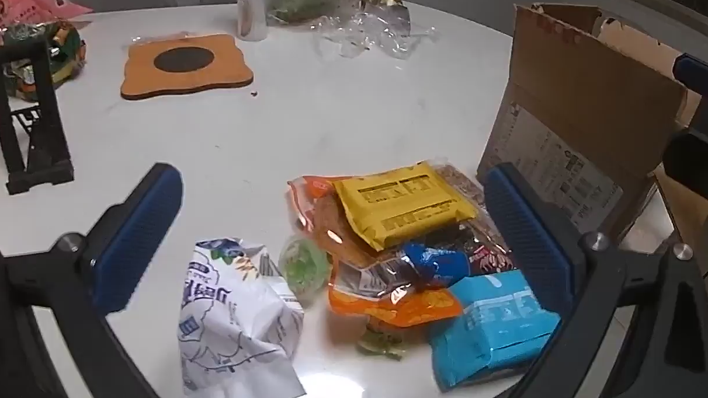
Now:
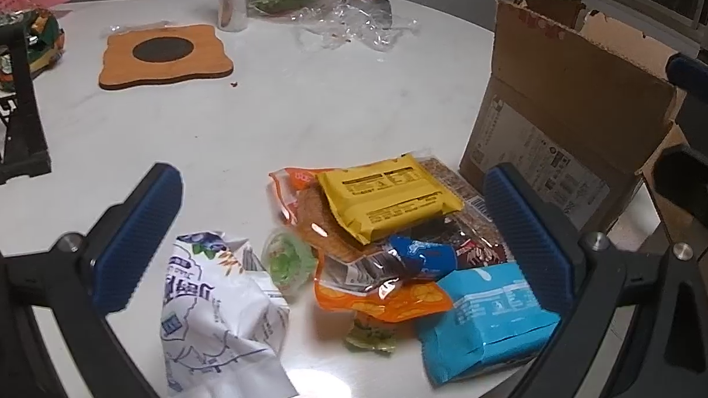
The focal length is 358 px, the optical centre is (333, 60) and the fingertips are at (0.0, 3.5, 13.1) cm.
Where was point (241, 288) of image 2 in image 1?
[257, 293]
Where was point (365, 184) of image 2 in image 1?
[380, 192]
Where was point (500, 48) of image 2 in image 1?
[518, 54]
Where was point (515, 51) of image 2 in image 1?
[532, 56]
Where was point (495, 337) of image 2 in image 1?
[503, 342]
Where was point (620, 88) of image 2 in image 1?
[633, 95]
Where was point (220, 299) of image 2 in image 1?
[236, 303]
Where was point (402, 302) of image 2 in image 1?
[414, 307]
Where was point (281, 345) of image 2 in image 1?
[295, 348]
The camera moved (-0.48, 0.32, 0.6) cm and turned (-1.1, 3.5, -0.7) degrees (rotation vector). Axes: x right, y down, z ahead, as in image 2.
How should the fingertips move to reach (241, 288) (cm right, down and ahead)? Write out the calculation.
Same point in image 1: (257, 293)
Lens distortion: too large to triangulate
Depth by eye ≈ 15.8 cm
Right of the camera ≈ -4.9 cm
Down from the camera ≈ 12.2 cm
Offset = (right, down, depth) − fingertips = (-4.9, 12.2, 15.8) − (0.0, 3.5, 13.1) = (-4.9, 8.7, 2.7) cm
Is that point where the fingertips would close? no
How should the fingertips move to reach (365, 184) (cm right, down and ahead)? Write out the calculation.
Same point in image 1: (380, 192)
Lens distortion: small
With the camera's turn undone = (380, 192) rotated by (1.1, -3.5, 0.7) degrees = (356, 184)
Parallax in x = 356 − 365 = -9 px, too small to triangulate
Depth by eye ≈ 25.6 cm
Right of the camera ≈ 2.4 cm
Down from the camera ≈ 9.3 cm
Offset = (right, down, depth) − fingertips = (2.4, 9.3, 25.6) − (0.0, 3.5, 13.1) = (2.4, 5.8, 12.5) cm
Is that point where the fingertips would close? no
